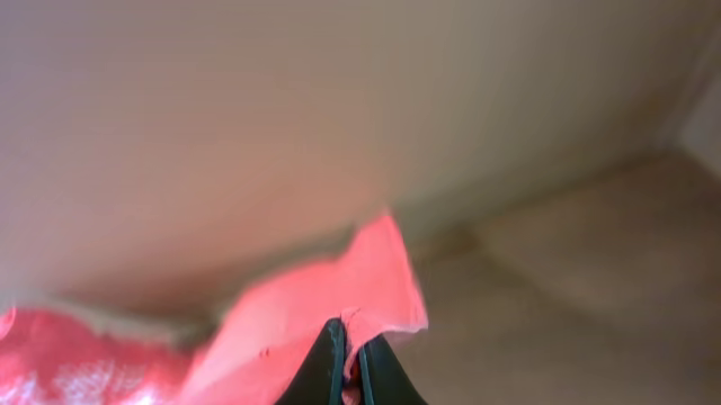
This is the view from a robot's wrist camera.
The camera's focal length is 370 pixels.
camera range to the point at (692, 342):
0.445 m
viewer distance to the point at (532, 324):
0.520 m
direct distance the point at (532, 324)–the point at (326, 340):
0.532 m
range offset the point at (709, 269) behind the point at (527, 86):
0.081 m
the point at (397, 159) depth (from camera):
0.454 m
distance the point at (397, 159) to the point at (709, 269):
0.444 m
